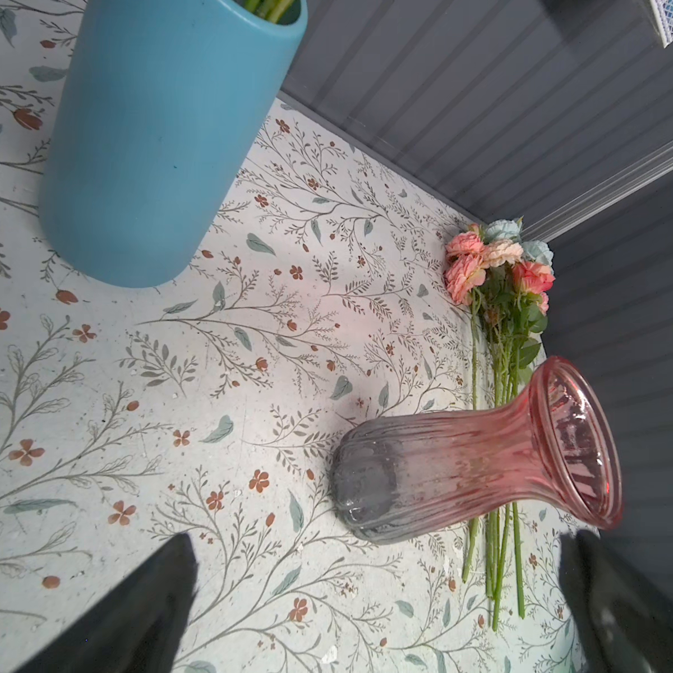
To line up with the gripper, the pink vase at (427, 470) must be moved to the left in this image.
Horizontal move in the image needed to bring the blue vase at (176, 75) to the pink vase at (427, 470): right.
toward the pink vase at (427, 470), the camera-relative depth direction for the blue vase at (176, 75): farther
